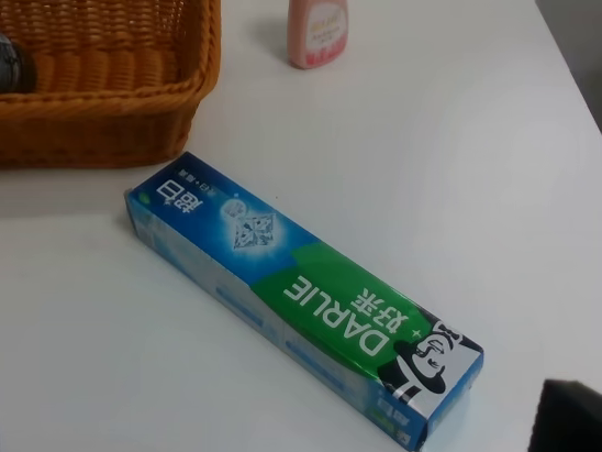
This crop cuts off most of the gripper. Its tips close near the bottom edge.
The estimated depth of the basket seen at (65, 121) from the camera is 0.44 metres.
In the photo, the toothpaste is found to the right of the gripper.
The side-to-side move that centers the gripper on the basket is 0.12 metres to the left.
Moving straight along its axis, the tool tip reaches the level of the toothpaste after 0.25 metres.
